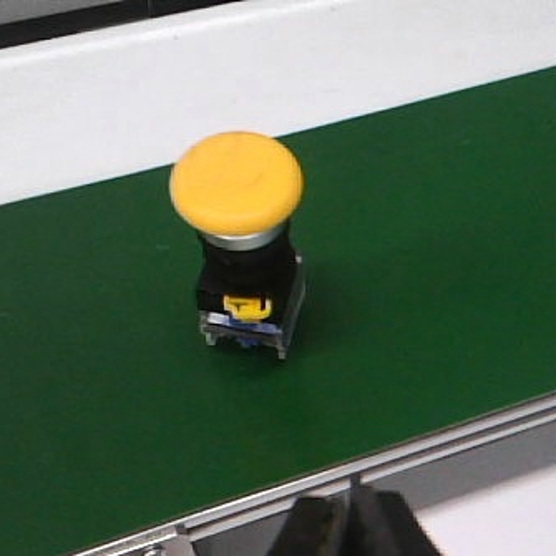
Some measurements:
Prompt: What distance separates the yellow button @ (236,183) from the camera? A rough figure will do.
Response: Around 0.22 metres

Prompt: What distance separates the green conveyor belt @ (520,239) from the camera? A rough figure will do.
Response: Around 0.32 metres

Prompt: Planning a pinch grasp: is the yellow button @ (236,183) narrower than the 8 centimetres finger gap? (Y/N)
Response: Y

